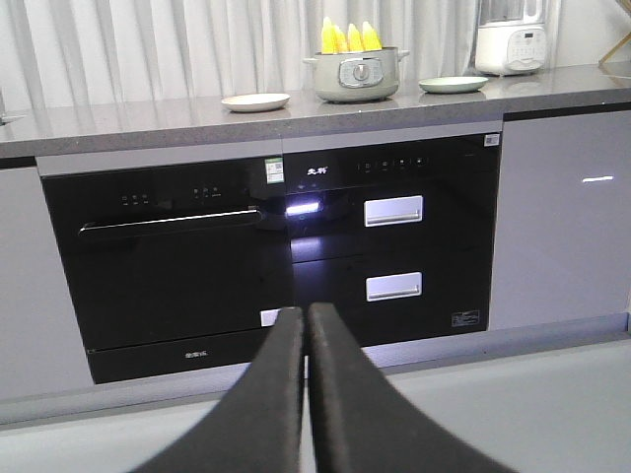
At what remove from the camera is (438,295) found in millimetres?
1468

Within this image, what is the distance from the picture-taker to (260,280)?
53.87 inches

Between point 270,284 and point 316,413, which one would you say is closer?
point 316,413

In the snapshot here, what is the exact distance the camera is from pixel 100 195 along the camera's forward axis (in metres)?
1.221

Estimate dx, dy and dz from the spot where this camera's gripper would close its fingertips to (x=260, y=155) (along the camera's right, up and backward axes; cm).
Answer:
(-10.9, 18.6, -112.2)

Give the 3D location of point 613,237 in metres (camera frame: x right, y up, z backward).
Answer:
(0.909, -0.061, -1.464)

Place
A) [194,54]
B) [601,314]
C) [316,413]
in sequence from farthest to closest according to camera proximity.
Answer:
[194,54], [601,314], [316,413]

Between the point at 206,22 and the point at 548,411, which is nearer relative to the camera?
the point at 548,411

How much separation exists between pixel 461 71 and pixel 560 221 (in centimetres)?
72.6

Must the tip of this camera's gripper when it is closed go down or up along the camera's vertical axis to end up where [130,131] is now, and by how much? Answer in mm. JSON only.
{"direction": "up", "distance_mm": 234}

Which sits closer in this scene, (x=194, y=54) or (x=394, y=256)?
(x=394, y=256)

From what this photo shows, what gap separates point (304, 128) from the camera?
48.16 inches

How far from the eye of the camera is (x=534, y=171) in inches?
53.30

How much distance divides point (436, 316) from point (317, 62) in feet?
2.701

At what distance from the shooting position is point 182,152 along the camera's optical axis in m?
1.213

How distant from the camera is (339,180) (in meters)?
1.297

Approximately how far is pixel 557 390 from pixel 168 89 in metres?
1.572

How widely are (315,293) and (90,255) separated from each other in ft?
1.994

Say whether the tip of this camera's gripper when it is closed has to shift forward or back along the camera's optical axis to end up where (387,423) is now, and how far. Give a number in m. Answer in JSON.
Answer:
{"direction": "back", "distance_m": 0.049}

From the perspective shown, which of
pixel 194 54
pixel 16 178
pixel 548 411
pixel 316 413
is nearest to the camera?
pixel 316 413

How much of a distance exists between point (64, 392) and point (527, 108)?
4.861 ft

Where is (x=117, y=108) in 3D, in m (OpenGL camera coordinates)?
(-0.594, 0.346, -1.585)

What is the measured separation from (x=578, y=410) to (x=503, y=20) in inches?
50.57

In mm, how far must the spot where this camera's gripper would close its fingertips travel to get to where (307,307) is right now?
1324

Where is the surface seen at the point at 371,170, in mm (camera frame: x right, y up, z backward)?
(177, 121, -1298)

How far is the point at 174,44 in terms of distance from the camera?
5.611 ft

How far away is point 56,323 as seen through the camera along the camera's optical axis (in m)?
1.323
